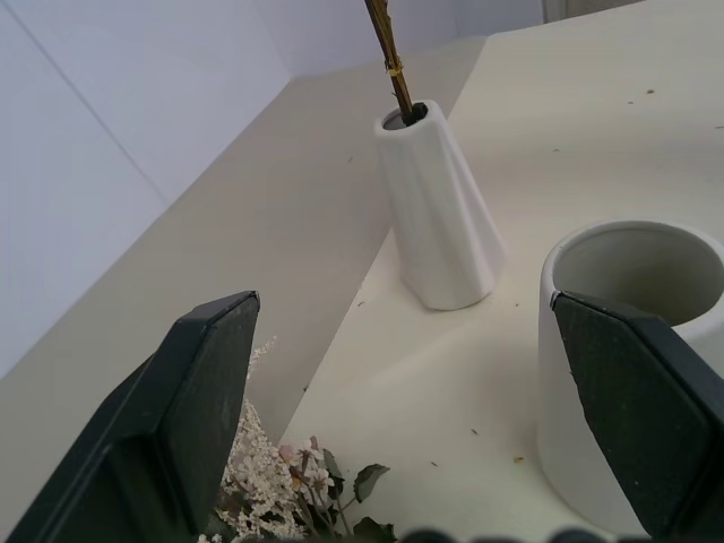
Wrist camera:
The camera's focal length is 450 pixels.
Question: Need depth of point column 689, row 227 from the camera.
A. 3.4 cm B. 15.2 cm C. 32.0 cm D. 7.2 cm
Answer: B. 15.2 cm

Question: How far away does the vase near column 436, row 209 sit from the point where this was shot?
A. 13.9 cm B. 58.6 cm C. 28.5 cm
Answer: C. 28.5 cm

Question: Note to self: check how much farther point column 155, row 177 is from the camera than point column 425, row 213.
A. 84.7 cm B. 38.6 cm C. 57.1 cm
Answer: B. 38.6 cm

Question: What's the z-distance of point column 11, row 98 from the camera?
A. 102.7 cm B. 25.3 cm C. 51.0 cm
Answer: C. 51.0 cm

Question: So how far away from us is point column 220, row 522 in this picture?
A. 21.5 cm B. 10.6 cm
Answer: A. 21.5 cm

Question: Tell me which of point column 477, row 58 and point column 508, row 448 is more distant from the lens.
A. point column 477, row 58 B. point column 508, row 448
Answer: A. point column 477, row 58

Question: What is the distance between point column 220, row 522 and the vase near column 436, row 209, measured point to point?
A. 11.1 cm B. 21.2 cm
Answer: B. 21.2 cm

